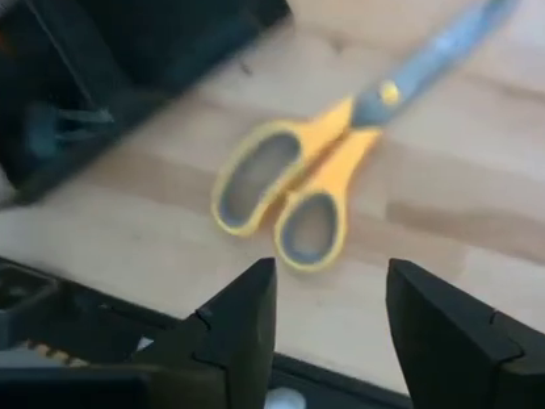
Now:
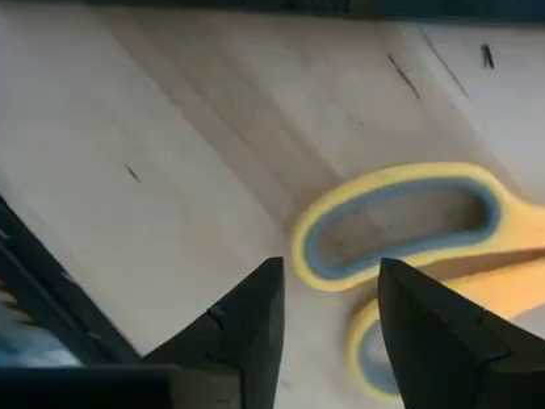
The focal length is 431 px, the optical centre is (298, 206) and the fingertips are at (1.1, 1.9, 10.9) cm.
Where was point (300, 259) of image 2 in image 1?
[224, 225]
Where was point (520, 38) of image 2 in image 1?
[256, 50]
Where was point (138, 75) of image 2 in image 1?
[114, 194]
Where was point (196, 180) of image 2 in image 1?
[163, 221]
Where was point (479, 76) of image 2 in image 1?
[249, 81]
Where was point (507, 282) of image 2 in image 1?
[328, 168]
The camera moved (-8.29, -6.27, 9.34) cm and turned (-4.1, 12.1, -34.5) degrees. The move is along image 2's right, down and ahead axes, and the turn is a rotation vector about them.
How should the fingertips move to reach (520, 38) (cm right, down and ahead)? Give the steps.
Same point in image 1: (256, 50)
Lens distortion: small
Corrected for the turn = (256, 50) rotated by (4.1, -12.1, 34.5) degrees = (276, -11)
Disparity in x = 276 − 520 = -244 px
Pixels from centre = 276 − 298 = -22 px
Depth = (focal length × move right − pixels from centre × move ahead) / disparity = (431 × (-8.29) − (-22) × 9.34) / (-244) = (-3572.99 − (-205.48)) / (-244) = -3367.51 / (-244) = 13.8 cm
Right of the camera = (x − centre x) × depth / focal length = (520 − 298) × 13.8 / 431 = 7.1 cm
Down from the camera = (y − centre y) × depth / focal length = (38 − 206) × 13.8 / 431 = -5.4 cm
Offset = (right, down, depth) − fingertips = (7.1, -5.4, 13.8) − (1.1, 1.9, 10.9) = (6.0, -7.3, 2.9) cm
Between the fingers? no
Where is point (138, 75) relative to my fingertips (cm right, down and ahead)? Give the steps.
Same point in image 1: (114, 194)
Lens distortion: small
Corrected for the turn = (114, 194) rotated by (4.1, -12.1, 34.5) degrees = (52, 17)
Disparity in x = 52 − 138 = -86 px
Pixels from centre = 52 − 298 = -246 px
Depth = (focal length × move right − pixels from centre × move ahead) / disparity = (431 × (-8.29) − (-246) × 9.34) / (-86) = (-3572.99 − (-2297.64)) / (-86) = -1275.35 / (-86) = 14.8 cm
Right of the camera = (x − centre x) × depth / focal length = (138 − 298) × 14.8 / 431 = -5.5 cm
Down from the camera = (y − centre y) × depth / focal length = (75 − 206) × 14.8 / 431 = -4.5 cm
Offset = (right, down, depth) − fingertips = (-5.5, -4.5, 14.8) − (1.1, 1.9, 10.9) = (-6.6, -6.4, 3.9) cm
Between the fingers? no
